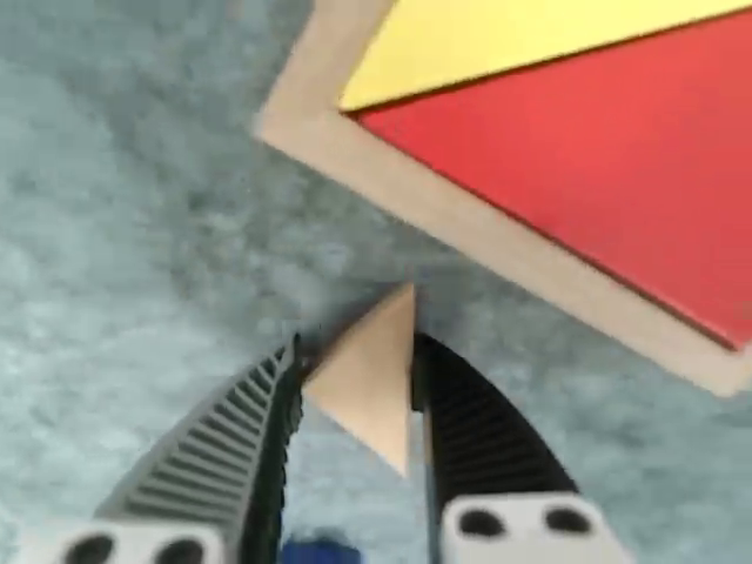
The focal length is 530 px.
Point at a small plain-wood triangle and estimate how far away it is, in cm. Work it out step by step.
Location: (370, 382)
Edge pixels: (309, 374), (410, 379)
Size in pixels = sqrt((410 - 309)^2 + (379 - 374)^2) = 101 px
Actual size ≈ 2.1 cm
Depth = focal length * actual size / size in pixels = 530 * 2.1 / 101 = 11.0 cm
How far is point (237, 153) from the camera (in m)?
0.094
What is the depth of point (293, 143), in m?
0.088
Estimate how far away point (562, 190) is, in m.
0.093
